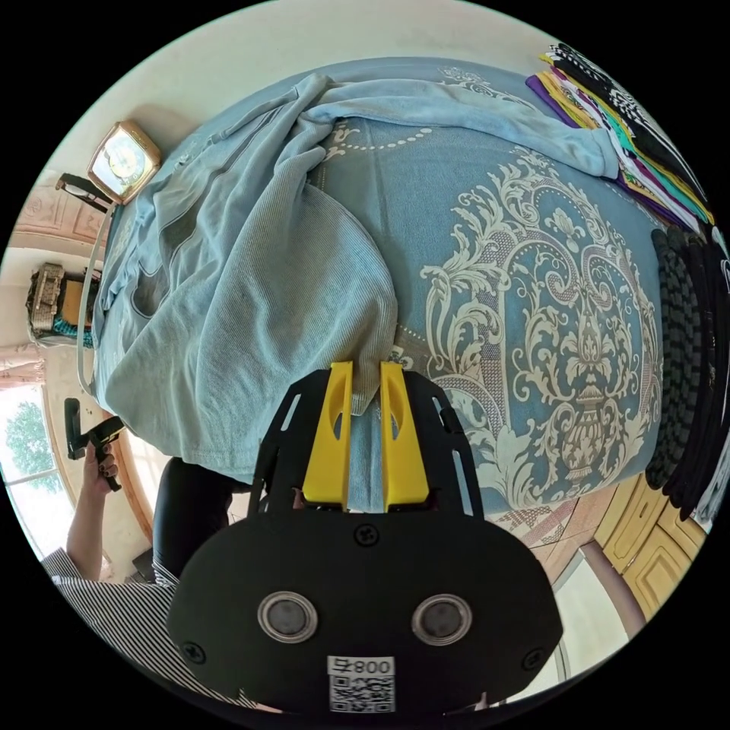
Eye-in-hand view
For this image, determine the depth of the surface at (456, 388). 19.8 cm.
depth of the surface at (384, 326) 20.1 cm.
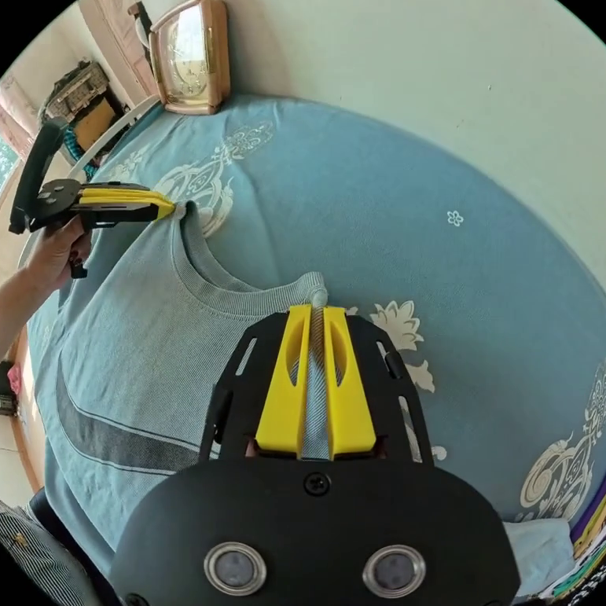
For this image, determine the depth of the surface at (358, 308). 23.1 cm.
depth of the surface at (336, 119) 34.9 cm.
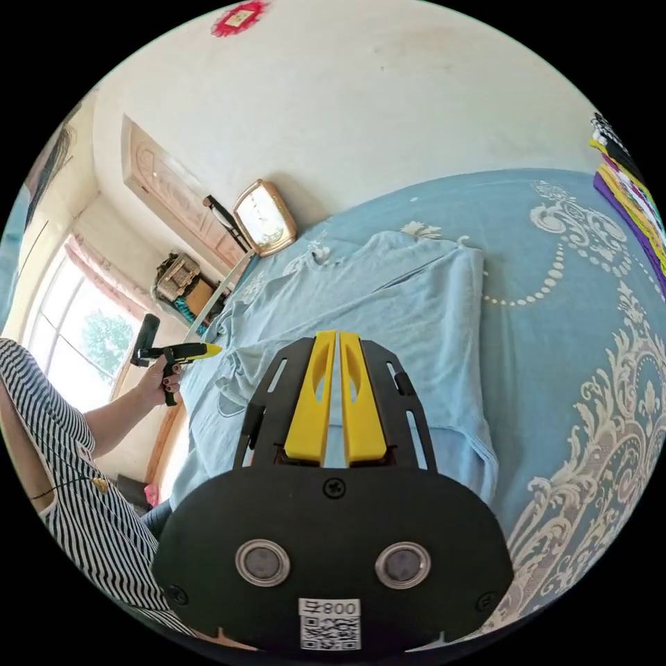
For this image, determine the depth of the surface at (313, 302). 46.4 cm.
depth of the surface at (274, 275) 79.4 cm.
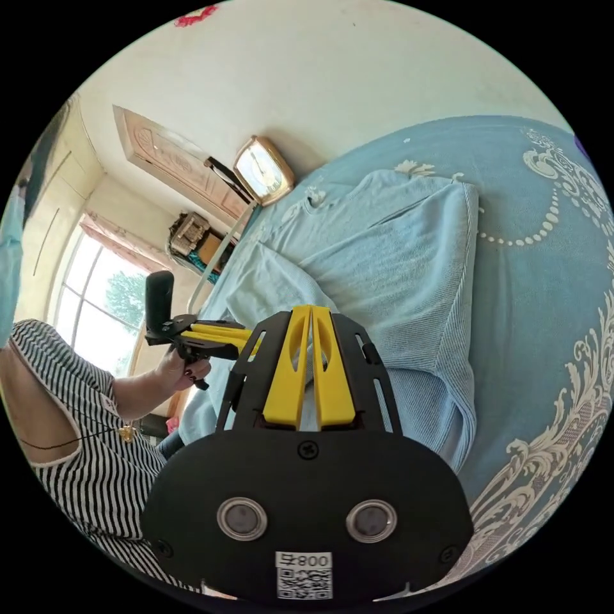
For this image, determine the depth of the surface at (325, 444). 4.5 cm.
depth of the surface at (455, 336) 12.9 cm.
